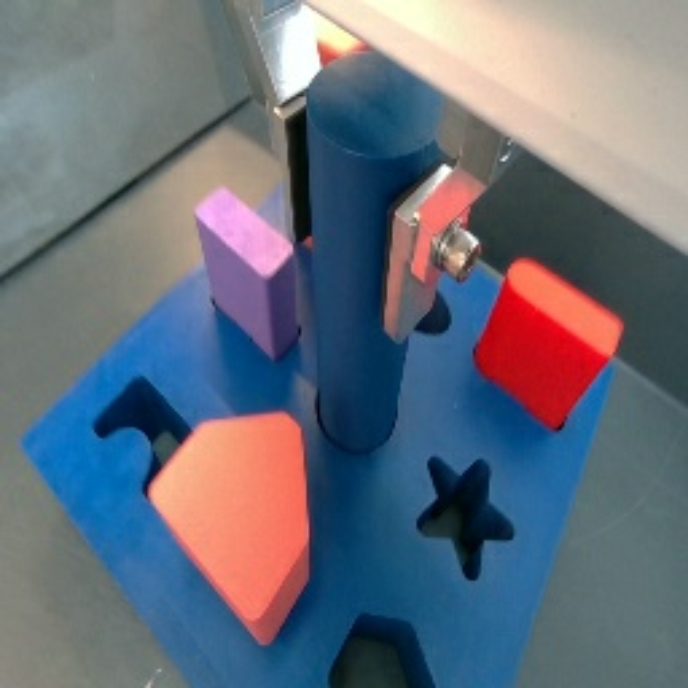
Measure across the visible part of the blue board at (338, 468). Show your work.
Real span ≈ 26.7 cm
Opposite edges: (38, 468), (581, 468)
Span in the image = 581 - 38 = 543 px
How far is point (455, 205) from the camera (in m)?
0.11
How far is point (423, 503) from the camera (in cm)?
20.0
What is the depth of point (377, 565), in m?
0.19
